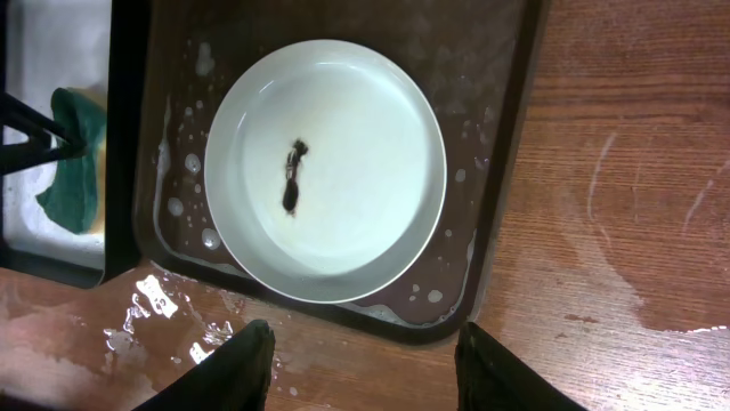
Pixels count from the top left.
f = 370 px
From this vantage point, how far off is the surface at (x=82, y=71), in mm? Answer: Approx. 347 millimetres
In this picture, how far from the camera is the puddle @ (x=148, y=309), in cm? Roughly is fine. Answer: Approx. 35 centimetres
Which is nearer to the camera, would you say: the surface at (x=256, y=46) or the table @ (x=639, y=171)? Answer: The table @ (x=639, y=171)
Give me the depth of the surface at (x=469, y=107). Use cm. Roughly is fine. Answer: Approx. 25 centimetres
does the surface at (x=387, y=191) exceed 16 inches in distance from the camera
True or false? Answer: False
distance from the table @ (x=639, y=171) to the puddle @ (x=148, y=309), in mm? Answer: Approx. 410 millimetres
